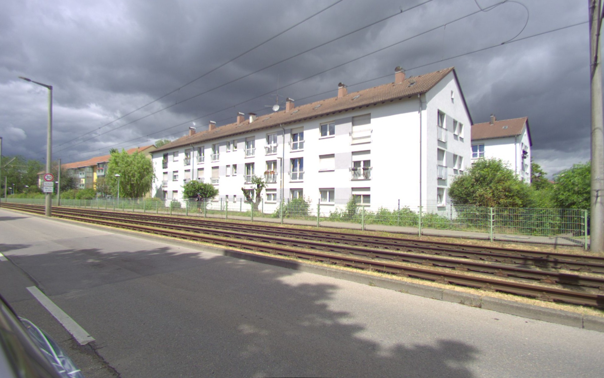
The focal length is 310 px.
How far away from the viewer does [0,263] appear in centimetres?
715

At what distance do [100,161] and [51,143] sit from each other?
59.7 meters

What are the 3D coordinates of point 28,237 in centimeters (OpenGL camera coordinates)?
(-1004, -181, -1172)

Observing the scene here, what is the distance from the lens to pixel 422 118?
2103 centimetres

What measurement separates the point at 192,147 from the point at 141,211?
11.1 m

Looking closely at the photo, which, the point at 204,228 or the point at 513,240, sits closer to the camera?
the point at 513,240

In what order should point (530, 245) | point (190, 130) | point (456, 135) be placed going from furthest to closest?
point (190, 130), point (456, 135), point (530, 245)

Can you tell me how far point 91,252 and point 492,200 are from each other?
15054 mm

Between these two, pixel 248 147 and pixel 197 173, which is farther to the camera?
pixel 197 173

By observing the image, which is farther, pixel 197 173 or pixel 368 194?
pixel 197 173

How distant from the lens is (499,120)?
4890cm

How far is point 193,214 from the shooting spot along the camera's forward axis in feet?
75.7

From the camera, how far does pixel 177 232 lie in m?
14.3

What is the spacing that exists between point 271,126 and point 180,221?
43.6 feet

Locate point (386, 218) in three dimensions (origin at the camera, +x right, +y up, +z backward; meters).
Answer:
(4.59, -1.51, -16.13)

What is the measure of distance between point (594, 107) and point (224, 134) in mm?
34244

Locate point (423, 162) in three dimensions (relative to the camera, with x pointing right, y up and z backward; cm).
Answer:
(841, 167, -2091)

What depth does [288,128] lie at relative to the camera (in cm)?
2965

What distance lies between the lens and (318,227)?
50.5 feet

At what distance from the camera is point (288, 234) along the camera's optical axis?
1276 centimetres

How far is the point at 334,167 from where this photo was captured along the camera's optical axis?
26.1 m

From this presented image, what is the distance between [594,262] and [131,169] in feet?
152

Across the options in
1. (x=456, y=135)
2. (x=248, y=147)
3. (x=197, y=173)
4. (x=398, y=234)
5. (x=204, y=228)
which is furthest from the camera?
(x=197, y=173)
